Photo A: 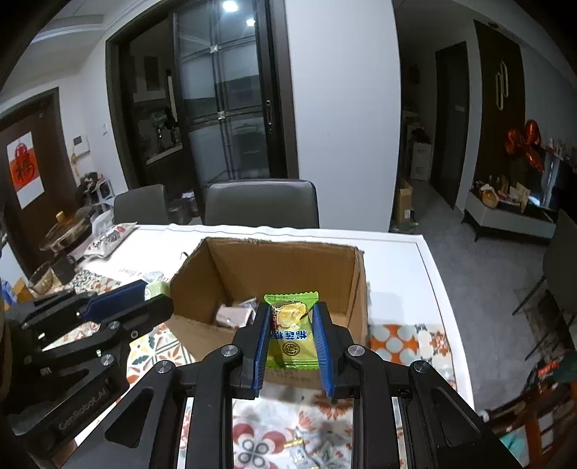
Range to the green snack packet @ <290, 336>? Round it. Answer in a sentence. I'd say 0.11 meters.
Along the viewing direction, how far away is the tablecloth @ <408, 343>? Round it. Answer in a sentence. Its depth is about 0.31 meters.
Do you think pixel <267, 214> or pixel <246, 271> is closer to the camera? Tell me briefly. pixel <246, 271>
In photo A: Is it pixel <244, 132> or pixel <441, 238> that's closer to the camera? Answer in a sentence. The closer one is pixel <244, 132>.
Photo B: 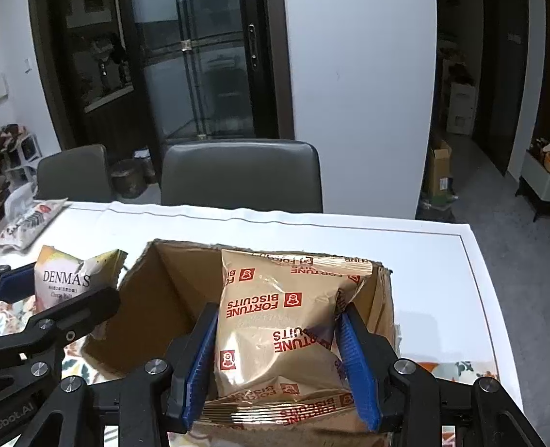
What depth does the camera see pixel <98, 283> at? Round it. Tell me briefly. Roughly 0.14 meters from the viewpoint.
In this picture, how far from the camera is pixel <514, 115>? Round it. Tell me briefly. Somewhere near 1.81 meters.
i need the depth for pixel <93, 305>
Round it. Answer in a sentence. I'd estimate 0.12 meters.
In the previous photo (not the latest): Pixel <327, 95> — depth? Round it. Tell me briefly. Estimated at 0.98 meters.
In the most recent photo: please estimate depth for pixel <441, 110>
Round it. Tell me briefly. Close to 2.85 meters.
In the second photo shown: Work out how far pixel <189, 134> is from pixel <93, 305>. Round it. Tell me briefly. approx 1.55 meters
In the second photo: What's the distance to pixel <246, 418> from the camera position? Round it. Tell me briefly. 0.09 meters, roughly.
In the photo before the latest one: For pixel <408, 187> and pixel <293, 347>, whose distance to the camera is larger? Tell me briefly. Farther: pixel <408, 187>
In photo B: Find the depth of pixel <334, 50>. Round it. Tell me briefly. Maybe 1.02 meters.
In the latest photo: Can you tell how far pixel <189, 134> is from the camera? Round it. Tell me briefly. 1.53 meters, roughly.
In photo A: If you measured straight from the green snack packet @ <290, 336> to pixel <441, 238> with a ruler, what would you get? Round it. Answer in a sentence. It comes to 2.13 meters.
